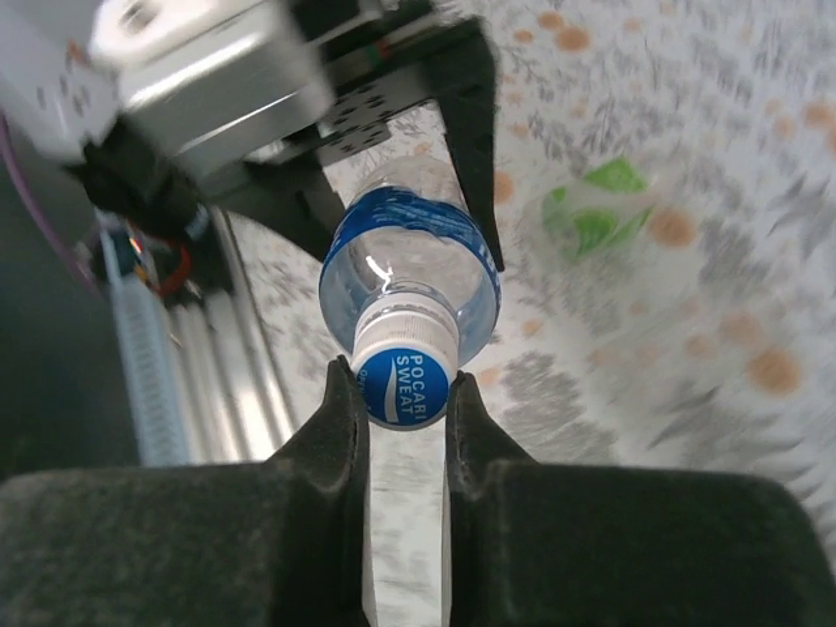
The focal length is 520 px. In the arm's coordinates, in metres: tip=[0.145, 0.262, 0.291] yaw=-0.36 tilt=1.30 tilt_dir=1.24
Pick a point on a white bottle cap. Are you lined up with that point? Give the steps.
White bottle cap: pixel (405, 362)
Where the gripper would land if it went straight down: (414, 377)
Offset right in the image ≈ 0.000 m
Offset up in the image ≈ -0.003 m
Image right, in the arm's axes = (cos(yaw), sin(yaw)) = (cos(-0.36), sin(-0.36)) = (0.936, -0.352)
Image up, in the arm's axes = (-sin(yaw), cos(yaw)) = (0.352, 0.936)
Move = offset right × image right + offset up × image up = 0.000 × (0.936, -0.352) + (-0.003) × (0.352, 0.936) = (-0.001, -0.003) m
Target = tip + move = (0.145, 0.262) + (-0.001, -0.003) = (0.144, 0.259) m
Distance to move = √((-0.001)² + (-0.003)²) = 0.003 m
Lined up (within 0.02 m)? 0.003 < 0.02, so yes
